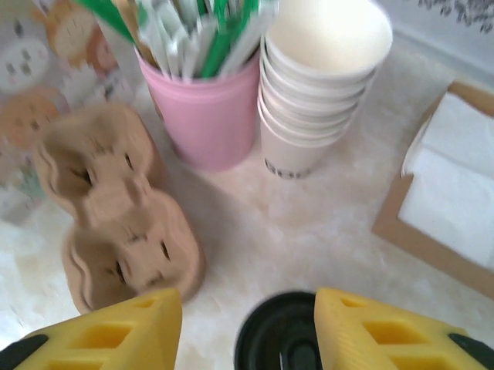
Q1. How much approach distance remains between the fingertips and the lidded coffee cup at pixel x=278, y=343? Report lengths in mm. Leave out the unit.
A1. 66

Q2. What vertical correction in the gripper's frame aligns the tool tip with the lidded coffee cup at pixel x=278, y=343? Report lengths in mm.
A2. 107 down

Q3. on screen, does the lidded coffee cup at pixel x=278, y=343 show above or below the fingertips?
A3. below

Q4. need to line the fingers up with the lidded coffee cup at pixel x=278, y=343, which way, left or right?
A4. right

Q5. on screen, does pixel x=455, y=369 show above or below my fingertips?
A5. below

